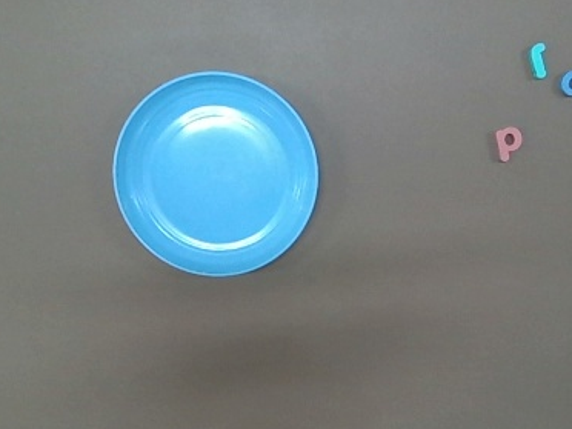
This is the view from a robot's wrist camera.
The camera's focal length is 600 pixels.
Can you tell how far point (x=236, y=428) is from the camera?
64.3 centimeters

In the actual world, point (x=411, y=297) is how far from the blue plate at (x=217, y=174)?
23.9 centimeters

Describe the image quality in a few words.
Slightly soft, with dim, uneven lighting.

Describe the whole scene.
A round blue plate sits on a plain grey-brown surface, left of centre. Toward the upper right are a few small, colourful letter-shaped pieces, one of them cut off by the edge of the photo.

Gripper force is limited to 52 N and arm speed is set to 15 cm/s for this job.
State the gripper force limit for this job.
The gripper force limit is 52 N.

Is point (x=29, y=99) less than 40 centimeters from the camera? Reply YES or NO.
NO

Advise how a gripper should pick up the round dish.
Grasp it by the raised rim and keep it level while lifting.

How far is the blue plate at (x=217, y=174) from me, looking through this camera?
59.9 centimeters

